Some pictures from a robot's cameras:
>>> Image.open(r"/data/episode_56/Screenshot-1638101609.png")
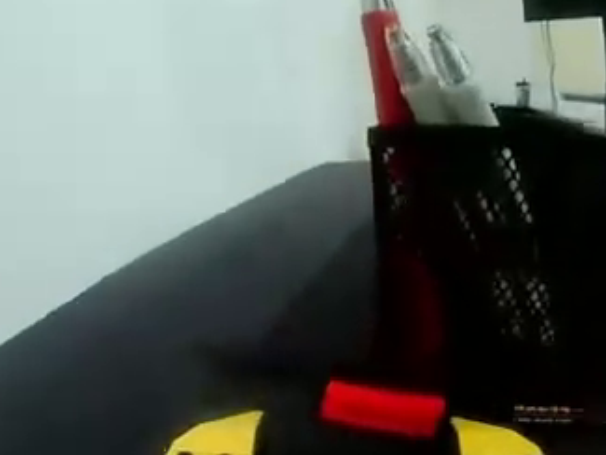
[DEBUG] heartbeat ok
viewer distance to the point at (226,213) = 44.8 centimetres
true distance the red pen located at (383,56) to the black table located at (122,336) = 20.5 centimetres
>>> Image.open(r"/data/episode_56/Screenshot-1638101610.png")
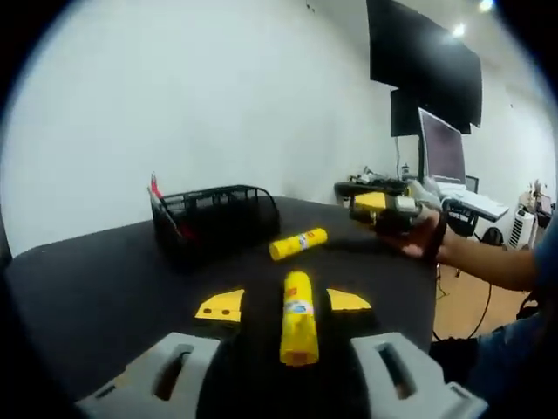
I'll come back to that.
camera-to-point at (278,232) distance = 40.6 centimetres
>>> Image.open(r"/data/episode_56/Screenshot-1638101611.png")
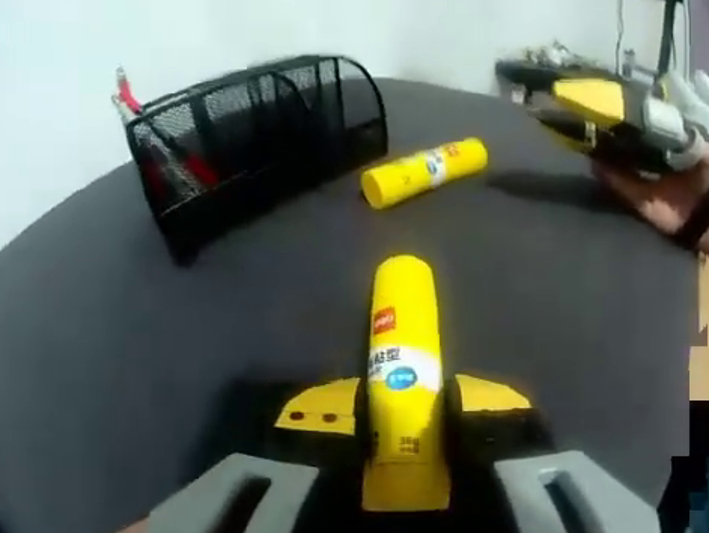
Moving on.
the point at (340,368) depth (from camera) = 14.4 centimetres
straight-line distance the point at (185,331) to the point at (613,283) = 26.2 centimetres
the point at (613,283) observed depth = 15.1 centimetres
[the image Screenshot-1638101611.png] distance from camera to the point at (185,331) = 16.6 centimetres
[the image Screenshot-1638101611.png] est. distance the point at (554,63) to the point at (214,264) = 136.7 centimetres
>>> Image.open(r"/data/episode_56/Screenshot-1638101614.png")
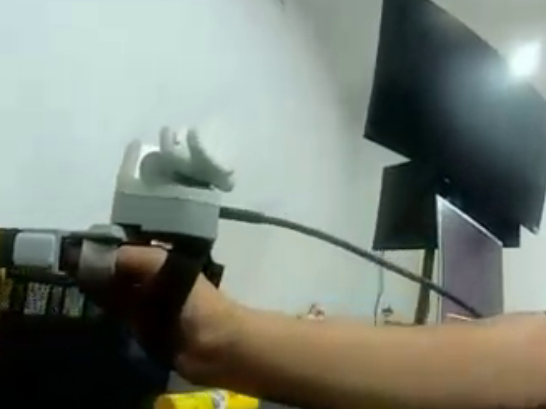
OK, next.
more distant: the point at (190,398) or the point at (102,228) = the point at (190,398)
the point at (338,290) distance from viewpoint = 215.3 centimetres
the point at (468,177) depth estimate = 67.6 centimetres
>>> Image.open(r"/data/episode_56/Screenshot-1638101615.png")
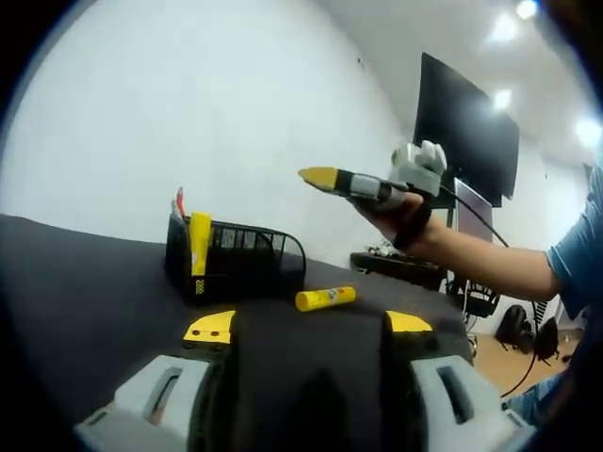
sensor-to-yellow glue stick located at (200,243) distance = 23.7 centimetres
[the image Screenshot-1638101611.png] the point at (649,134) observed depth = 12.7 centimetres
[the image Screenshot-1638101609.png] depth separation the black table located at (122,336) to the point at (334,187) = 29.1 centimetres
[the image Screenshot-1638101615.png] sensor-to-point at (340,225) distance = 121.1 centimetres
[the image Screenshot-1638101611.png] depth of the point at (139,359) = 15.3 centimetres
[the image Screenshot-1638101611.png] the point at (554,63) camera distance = 88.7 centimetres
